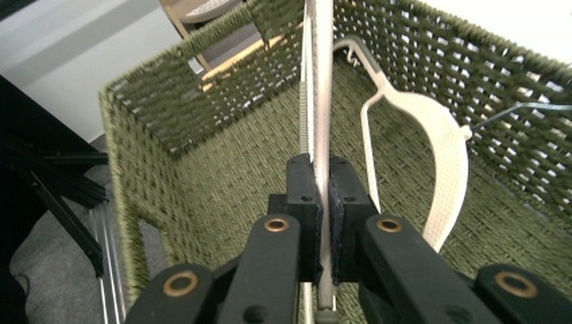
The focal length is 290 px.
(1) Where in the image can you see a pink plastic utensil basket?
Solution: Can't see any pink plastic utensil basket
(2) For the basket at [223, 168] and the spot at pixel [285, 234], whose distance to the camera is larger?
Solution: basket at [223, 168]
